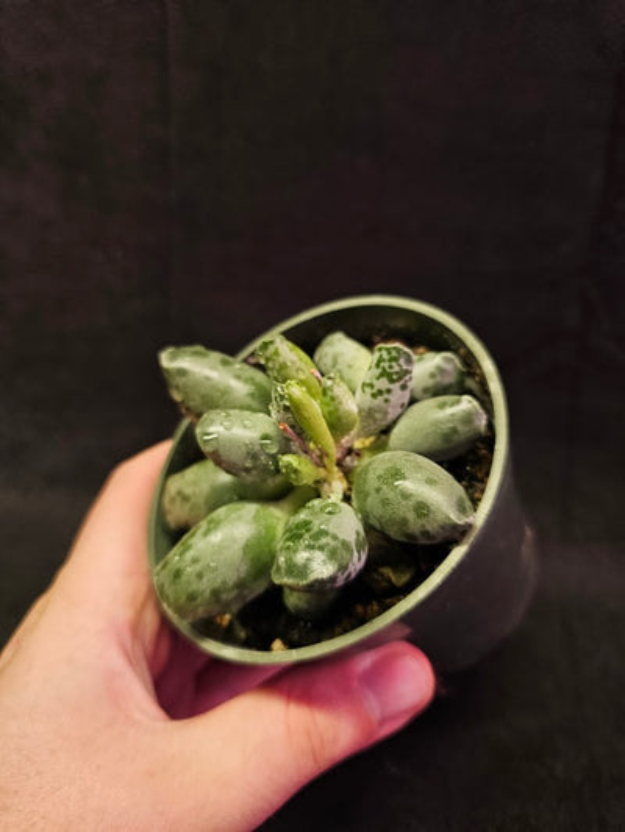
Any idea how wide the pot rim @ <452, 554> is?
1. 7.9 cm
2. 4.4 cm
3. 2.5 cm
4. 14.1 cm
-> 1
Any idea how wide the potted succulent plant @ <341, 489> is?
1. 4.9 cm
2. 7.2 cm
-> 2
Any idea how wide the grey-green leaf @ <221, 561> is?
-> 1.7 cm
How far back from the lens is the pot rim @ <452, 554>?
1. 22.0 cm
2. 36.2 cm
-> 1
